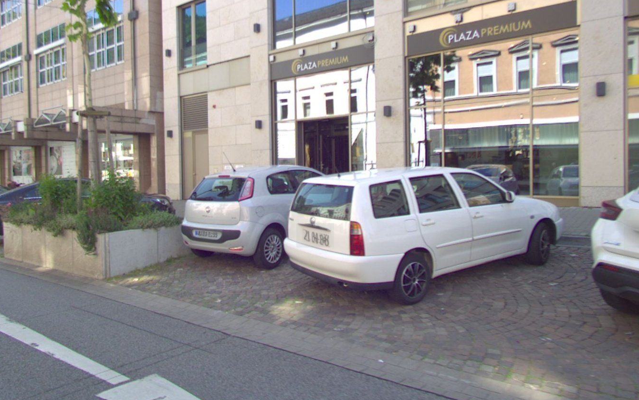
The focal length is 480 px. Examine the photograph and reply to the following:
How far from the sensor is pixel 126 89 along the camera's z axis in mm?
20347

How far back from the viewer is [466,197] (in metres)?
6.05

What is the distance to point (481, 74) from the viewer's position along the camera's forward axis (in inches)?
1412

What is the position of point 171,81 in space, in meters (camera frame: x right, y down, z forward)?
(-6.20, -4.80, 19.12)

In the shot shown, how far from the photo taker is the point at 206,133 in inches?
727

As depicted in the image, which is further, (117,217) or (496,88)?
(496,88)

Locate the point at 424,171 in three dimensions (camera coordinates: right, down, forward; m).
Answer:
(1.25, -0.33, 5.94)

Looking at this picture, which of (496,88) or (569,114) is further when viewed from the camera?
(496,88)

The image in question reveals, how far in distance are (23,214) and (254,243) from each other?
517cm

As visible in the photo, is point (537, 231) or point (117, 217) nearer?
point (537, 231)

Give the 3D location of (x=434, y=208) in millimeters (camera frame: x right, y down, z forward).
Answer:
(1402, 95, 6120)

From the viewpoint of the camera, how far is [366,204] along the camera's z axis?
20.7 feet

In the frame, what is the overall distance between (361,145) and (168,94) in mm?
9039

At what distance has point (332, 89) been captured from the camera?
4268 centimetres

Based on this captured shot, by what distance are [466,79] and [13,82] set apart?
3117 centimetres

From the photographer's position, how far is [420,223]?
17.9 ft

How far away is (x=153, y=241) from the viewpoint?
7576 mm

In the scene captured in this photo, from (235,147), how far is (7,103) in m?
20.1

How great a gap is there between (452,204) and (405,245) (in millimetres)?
1108

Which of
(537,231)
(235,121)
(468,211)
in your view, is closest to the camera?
(468,211)

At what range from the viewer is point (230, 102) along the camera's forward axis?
17.3 metres

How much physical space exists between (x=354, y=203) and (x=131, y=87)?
58.8ft

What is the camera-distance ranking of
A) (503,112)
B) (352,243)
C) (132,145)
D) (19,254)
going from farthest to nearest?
1. (503,112)
2. (132,145)
3. (19,254)
4. (352,243)
